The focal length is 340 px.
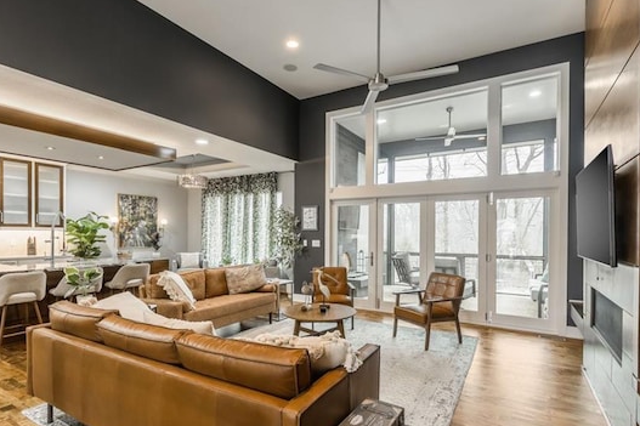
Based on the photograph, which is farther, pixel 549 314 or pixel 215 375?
pixel 549 314

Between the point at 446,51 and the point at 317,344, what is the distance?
15.8ft

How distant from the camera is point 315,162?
6.63 m

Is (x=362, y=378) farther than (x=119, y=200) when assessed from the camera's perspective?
No

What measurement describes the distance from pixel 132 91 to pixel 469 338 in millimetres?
5010

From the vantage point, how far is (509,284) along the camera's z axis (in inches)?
192

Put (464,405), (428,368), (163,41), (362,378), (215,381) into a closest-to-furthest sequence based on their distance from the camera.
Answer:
(215,381)
(362,378)
(464,405)
(428,368)
(163,41)

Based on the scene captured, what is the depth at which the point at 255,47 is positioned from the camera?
487 cm

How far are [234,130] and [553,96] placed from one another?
15.1 feet

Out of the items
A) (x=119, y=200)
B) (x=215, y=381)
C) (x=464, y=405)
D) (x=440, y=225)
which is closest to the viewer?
(x=215, y=381)

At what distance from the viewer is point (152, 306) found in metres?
3.56

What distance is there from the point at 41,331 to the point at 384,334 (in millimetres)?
3616

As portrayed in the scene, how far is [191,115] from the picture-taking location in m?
4.52

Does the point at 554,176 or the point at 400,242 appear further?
the point at 400,242

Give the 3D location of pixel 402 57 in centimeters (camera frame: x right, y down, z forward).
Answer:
(122, -228, 513)

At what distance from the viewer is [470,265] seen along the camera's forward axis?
16.9 ft

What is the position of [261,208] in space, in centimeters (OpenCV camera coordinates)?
(-141, -10, 822)

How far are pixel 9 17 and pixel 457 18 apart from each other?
4532mm

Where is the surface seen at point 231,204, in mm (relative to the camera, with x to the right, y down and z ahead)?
(-2278, -203, 8741)

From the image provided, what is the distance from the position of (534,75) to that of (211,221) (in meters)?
7.62

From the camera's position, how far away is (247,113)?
5.47 metres

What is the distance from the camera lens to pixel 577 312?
3470 mm

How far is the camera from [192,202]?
9.88 meters
